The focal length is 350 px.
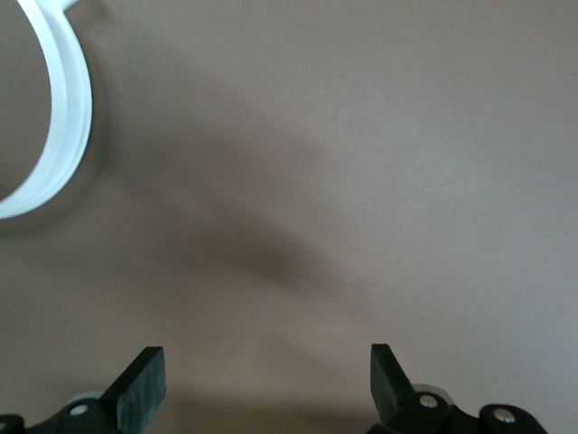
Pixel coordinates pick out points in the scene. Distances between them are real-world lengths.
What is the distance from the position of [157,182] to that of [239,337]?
0.374 feet

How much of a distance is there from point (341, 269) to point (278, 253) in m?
0.041

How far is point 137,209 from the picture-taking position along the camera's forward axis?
8.49 inches

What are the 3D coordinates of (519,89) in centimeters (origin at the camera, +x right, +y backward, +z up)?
(12.9, -19.7, 7.5)

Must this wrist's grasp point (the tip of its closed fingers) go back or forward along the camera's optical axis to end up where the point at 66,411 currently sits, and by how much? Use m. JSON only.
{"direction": "back", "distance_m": 0.062}

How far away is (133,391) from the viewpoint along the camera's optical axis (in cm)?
12.0

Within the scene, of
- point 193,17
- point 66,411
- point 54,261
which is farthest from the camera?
point 54,261

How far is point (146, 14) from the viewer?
191 millimetres

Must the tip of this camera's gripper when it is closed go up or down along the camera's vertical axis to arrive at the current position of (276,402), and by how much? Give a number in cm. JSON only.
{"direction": "down", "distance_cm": 6.6}

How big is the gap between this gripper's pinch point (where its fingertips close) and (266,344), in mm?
74

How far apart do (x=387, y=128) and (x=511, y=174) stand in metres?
0.080

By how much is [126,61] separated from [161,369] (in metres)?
0.165

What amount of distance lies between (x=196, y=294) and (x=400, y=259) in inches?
5.24

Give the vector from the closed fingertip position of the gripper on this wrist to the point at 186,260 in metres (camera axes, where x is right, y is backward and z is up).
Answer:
(-0.057, -0.059, 0.037)

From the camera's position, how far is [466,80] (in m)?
0.196

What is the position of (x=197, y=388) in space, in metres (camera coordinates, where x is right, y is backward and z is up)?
(-0.066, -0.244, -0.117)

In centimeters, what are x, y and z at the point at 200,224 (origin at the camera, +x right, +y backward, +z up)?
(-5.6, -21.7, -0.2)

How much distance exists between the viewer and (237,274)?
224mm

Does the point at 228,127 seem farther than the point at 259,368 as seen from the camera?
No

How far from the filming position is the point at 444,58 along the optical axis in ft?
0.636

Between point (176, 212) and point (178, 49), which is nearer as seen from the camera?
point (178, 49)

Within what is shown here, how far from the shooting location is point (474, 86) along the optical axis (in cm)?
19.7

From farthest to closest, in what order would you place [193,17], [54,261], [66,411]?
[54,261] > [193,17] > [66,411]

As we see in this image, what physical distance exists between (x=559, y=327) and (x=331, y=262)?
158 millimetres

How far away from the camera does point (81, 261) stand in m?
0.224

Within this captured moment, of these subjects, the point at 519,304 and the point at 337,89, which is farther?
the point at 519,304

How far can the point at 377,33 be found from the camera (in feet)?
0.628
